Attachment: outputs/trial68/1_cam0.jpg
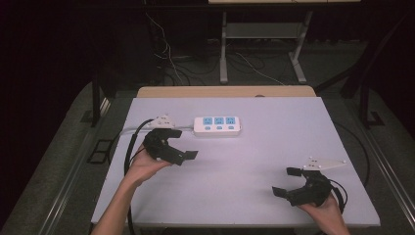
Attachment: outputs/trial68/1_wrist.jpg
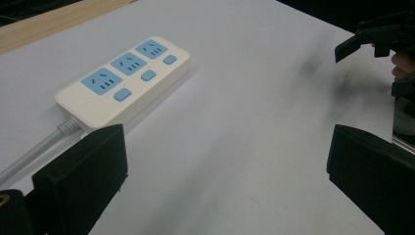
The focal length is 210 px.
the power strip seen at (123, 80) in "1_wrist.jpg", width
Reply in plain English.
Something like 7.7 cm.
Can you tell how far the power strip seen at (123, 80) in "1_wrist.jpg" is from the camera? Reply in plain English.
Roughly 25.2 cm.
